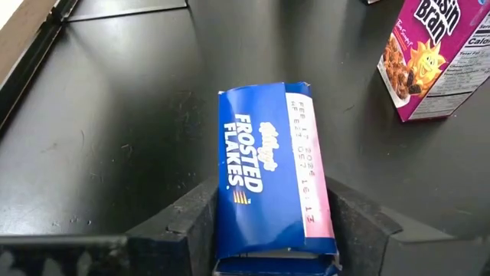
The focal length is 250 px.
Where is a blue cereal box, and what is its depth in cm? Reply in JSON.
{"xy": [274, 221], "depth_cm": 7.7}
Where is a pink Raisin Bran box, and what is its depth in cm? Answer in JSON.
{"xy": [434, 61], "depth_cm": 17.4}
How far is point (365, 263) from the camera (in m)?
0.067
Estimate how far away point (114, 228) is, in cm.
20.9
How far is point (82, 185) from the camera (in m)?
0.233
